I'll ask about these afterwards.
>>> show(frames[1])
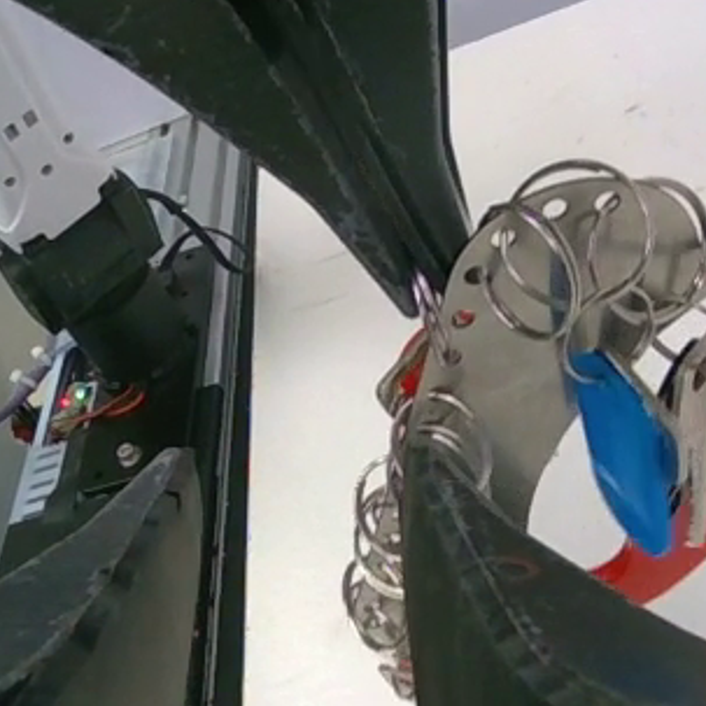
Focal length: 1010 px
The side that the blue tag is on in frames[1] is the right.
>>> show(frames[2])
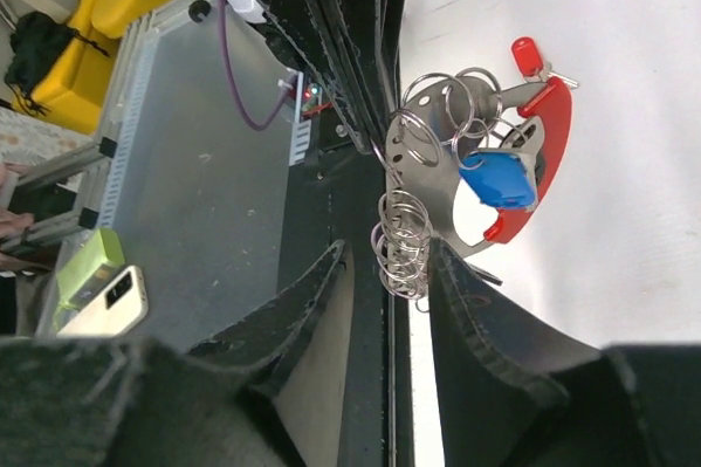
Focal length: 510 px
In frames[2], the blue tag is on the right.
